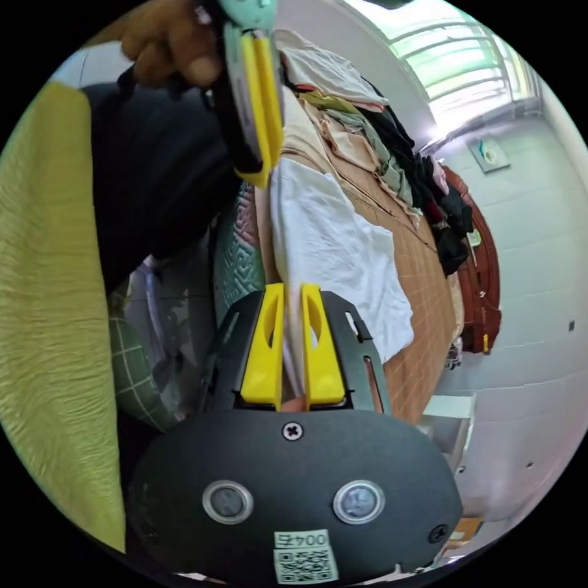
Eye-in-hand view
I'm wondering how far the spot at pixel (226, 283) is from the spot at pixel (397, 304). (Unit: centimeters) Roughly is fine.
About 47 centimeters apart.
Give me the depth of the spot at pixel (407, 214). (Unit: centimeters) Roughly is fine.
About 86 centimeters.
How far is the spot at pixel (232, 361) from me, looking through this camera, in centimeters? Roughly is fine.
Maybe 7 centimeters.
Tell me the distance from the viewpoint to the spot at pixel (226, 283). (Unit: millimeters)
That's 362 millimeters.
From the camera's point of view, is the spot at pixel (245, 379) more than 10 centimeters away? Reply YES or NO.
NO
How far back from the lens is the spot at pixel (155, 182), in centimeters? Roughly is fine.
Maybe 16 centimeters.
